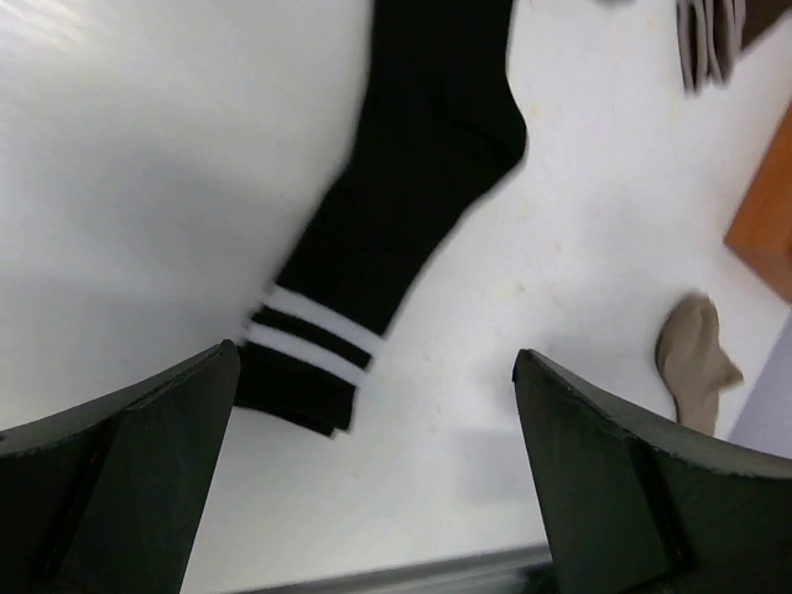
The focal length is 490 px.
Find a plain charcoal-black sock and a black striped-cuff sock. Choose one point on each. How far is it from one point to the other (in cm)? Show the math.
Plain charcoal-black sock: pixel (441, 136), depth ≈ 24.1 cm
Black striped-cuff sock: pixel (306, 355), depth ≈ 24.4 cm
Offset in the image plane ≈ 12.9 cm
Depth offset = 24.4 − 24.1 = 0.3 cm
Straight-line distance = √(offset in the image plane² + depth offset²) = √(12.9² + 0.3²) = 12.9 cm
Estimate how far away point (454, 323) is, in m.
0.294
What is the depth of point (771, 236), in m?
0.421
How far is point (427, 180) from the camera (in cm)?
24.6
